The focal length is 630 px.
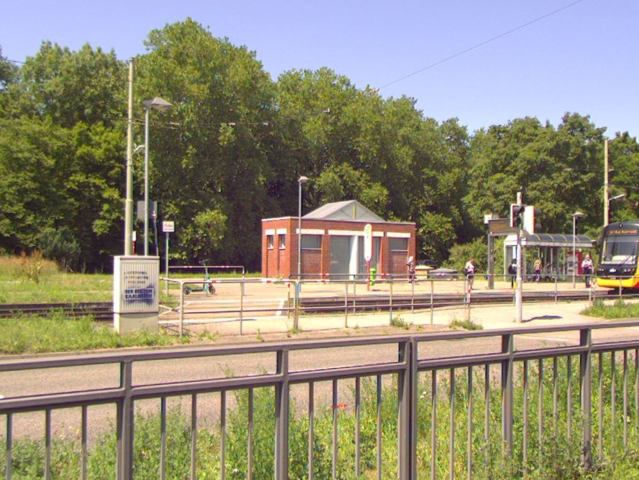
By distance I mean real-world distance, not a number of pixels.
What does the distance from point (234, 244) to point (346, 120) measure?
65.7 ft

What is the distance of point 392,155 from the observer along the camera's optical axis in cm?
7521

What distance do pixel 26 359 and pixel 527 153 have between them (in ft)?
190

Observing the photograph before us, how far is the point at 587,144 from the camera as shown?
62653 millimetres

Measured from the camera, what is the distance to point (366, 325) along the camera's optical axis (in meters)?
13.5

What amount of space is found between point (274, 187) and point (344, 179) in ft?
31.0

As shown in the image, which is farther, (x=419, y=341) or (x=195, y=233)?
(x=195, y=233)

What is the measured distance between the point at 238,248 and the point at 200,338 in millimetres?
49280

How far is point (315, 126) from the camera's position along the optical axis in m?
68.2

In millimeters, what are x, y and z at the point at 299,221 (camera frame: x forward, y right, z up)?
(32893, -1049, 898)

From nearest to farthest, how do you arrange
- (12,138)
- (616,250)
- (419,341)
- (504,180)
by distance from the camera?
(419,341) → (616,250) → (12,138) → (504,180)

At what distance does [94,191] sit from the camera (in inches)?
1959

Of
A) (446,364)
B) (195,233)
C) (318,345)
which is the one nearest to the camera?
(446,364)

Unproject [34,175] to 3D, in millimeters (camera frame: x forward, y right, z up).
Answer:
(48259, -22252, 4825)

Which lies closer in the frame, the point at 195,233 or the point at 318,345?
the point at 318,345

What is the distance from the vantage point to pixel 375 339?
40.9 feet

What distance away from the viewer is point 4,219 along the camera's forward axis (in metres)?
45.0

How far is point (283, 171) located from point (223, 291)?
146 ft

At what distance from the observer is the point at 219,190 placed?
198 feet

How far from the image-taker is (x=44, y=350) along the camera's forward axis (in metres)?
9.73

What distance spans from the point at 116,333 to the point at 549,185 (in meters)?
57.3

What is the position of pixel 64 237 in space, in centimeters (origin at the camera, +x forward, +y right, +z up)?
(4770, -1971, 20)

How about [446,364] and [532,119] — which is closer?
[446,364]
